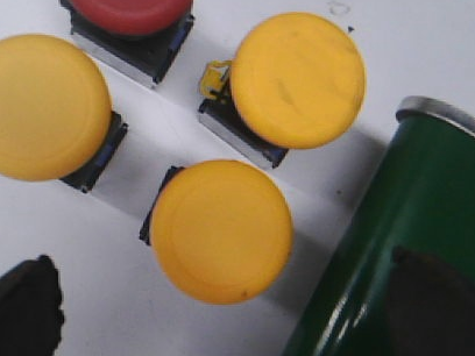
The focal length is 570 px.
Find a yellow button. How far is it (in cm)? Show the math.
Location: (34, 101)
Edges: (33, 35), (33, 179)
Size in pixels = 179 - 35 = 144 px
Physical size ≈ 3.8 cm
Depth = focal length · physical size / size in pixels = 570 · 3.8 / 144 = 15.0 cm
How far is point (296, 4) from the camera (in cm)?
23.9
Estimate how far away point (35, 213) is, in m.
0.217
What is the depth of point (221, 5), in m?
0.234
